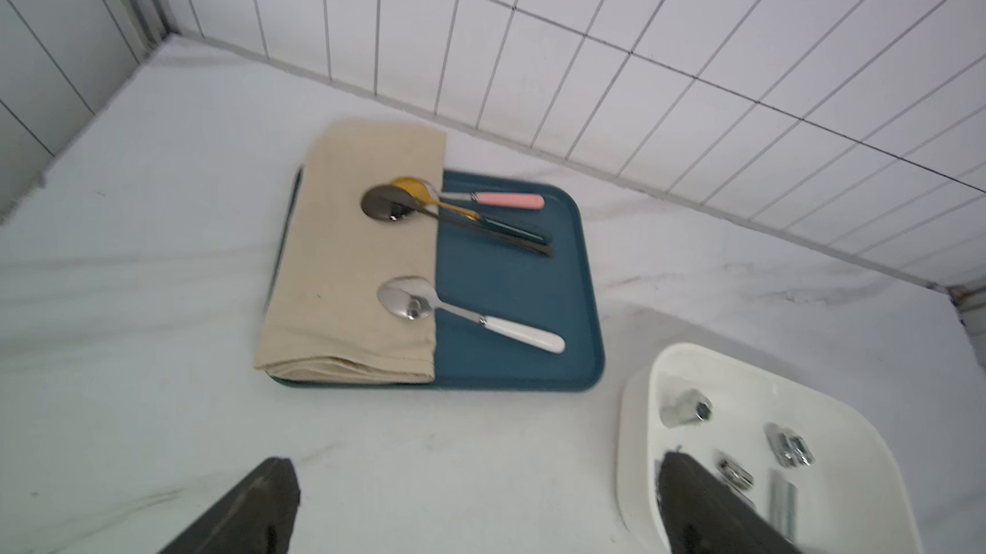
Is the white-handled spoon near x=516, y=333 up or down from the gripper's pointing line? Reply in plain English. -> Move down.
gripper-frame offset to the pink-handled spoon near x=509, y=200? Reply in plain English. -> Move 55 millimeters right, 58 millimeters down and 346 millimeters forward.
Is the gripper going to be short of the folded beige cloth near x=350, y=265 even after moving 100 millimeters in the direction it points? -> yep
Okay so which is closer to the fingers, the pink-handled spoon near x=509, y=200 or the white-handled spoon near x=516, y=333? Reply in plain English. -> Closest is the white-handled spoon.
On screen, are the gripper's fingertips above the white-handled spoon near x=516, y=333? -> Nope.
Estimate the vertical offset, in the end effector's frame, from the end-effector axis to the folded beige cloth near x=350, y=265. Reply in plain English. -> The gripper's vertical error to the folded beige cloth near x=350, y=265, expressed in its own frame, is 79 millimeters down.
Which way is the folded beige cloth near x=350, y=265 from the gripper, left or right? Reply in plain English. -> Easy: left.
